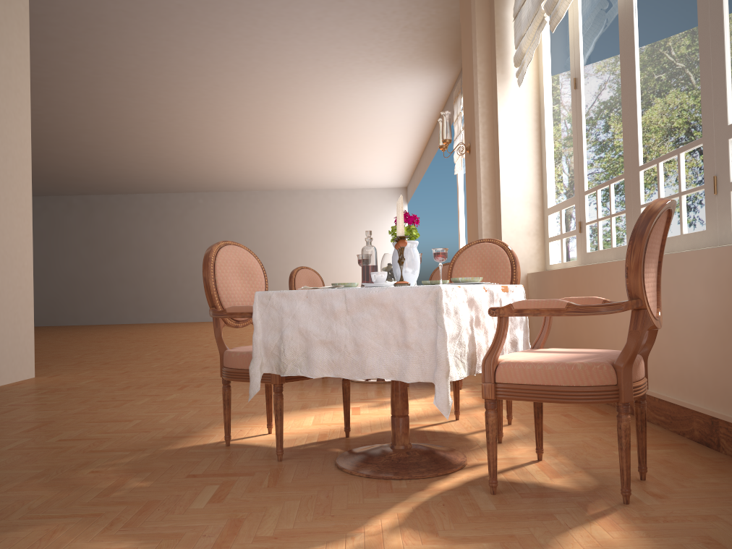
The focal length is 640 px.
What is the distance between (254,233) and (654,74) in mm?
17249

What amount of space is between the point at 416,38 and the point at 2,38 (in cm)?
491

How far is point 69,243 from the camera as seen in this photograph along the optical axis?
19.7 m

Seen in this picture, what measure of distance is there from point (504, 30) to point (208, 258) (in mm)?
3632

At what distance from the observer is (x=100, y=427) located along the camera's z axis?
11.0ft

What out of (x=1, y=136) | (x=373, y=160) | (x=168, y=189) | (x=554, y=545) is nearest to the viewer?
(x=554, y=545)

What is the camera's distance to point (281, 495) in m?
2.11

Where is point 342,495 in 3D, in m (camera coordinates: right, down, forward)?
(-0.08, 0.72, 2.08)

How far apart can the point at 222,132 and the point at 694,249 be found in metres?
11.2

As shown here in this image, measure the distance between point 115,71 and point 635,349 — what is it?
918cm

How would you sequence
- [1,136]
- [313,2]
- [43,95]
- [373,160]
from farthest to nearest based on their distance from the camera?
[373,160]
[43,95]
[313,2]
[1,136]

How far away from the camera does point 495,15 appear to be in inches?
210

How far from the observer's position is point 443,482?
2.20 meters

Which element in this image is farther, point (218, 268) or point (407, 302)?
point (218, 268)

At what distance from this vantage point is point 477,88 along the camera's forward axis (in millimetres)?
5497

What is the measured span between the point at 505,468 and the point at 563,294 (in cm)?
223

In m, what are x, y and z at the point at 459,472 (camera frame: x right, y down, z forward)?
(0.34, 0.72, 2.32)

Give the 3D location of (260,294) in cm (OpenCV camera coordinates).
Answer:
(-39, 7, 239)

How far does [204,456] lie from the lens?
8.76 ft

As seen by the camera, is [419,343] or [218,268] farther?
[218,268]

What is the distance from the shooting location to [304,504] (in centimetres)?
201

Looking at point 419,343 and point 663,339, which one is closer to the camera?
point 419,343

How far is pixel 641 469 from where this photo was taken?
216 cm
